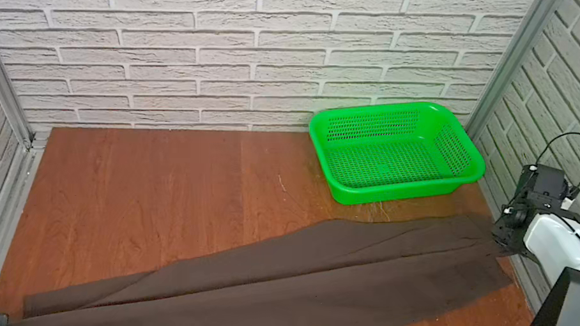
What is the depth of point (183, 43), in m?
1.073
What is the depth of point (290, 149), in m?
1.229
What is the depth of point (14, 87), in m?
1.154
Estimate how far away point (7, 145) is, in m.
1.196
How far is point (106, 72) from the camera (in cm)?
113.1
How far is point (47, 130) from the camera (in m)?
1.254
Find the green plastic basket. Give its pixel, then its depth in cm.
(365, 153), 121.6 cm
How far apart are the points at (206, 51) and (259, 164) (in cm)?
31.3
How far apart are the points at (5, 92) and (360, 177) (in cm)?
90.1
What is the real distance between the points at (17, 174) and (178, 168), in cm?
42.8
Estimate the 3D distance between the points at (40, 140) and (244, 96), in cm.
56.5
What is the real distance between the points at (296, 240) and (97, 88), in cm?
61.8
